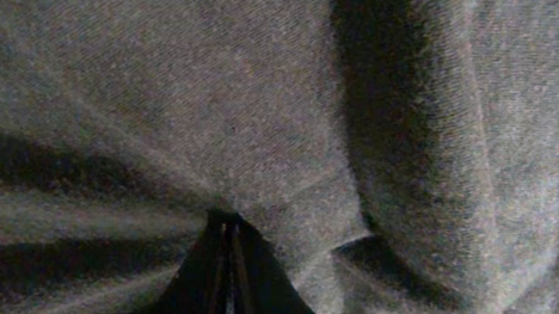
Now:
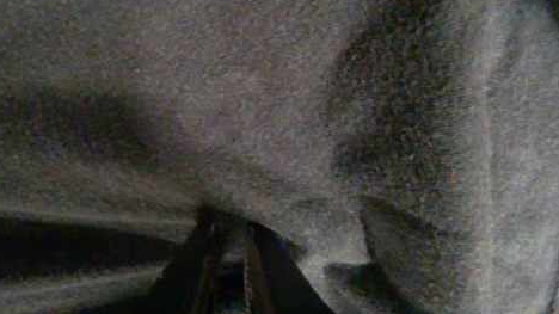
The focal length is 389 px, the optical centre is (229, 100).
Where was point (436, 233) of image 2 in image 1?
[432, 200]
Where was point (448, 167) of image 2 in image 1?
[435, 132]
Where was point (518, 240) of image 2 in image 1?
[517, 195]
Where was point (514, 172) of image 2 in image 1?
[503, 125]
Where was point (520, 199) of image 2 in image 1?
[513, 153]
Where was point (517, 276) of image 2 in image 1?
[521, 232]
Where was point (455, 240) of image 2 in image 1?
[452, 207]
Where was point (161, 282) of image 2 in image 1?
on the gripper
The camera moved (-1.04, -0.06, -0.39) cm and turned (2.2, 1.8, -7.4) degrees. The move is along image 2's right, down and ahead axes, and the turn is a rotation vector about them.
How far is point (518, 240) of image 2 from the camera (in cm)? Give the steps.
In image 1: (517, 195)
Lens distortion: small
With the camera's turn undone = (517, 195) rotated by (-2.2, -1.8, 7.4) degrees = (486, 244)
Parallax in x = 486 - 518 = -32 px
Pixels from centre = 486 - 229 = 257 px
Depth = (focal length * move right - pixels from centre * move ahead) / parallax = (389 * (-1.04) - 257 * (-0.39)) / (-32) = (-404.56 - (-100.23)) / (-32) = -304.33 / (-32) = 9.5 cm
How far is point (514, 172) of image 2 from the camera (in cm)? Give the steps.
In image 1: (503, 125)
Lens distortion: small
With the camera's turn undone = (503, 125) rotated by (-2.2, -1.8, 7.4) degrees = (480, 173)
Parallax in x = 480 - 514 = -34 px
Pixels from centre = 480 - 229 = 251 px
Depth = (focal length * move right - pixels from centre * move ahead) / parallax = (389 * (-1.04) - 251 * (-0.39)) / (-34) = (-404.56 - (-97.89)) / (-34) = -306.67 / (-34) = 9.0 cm
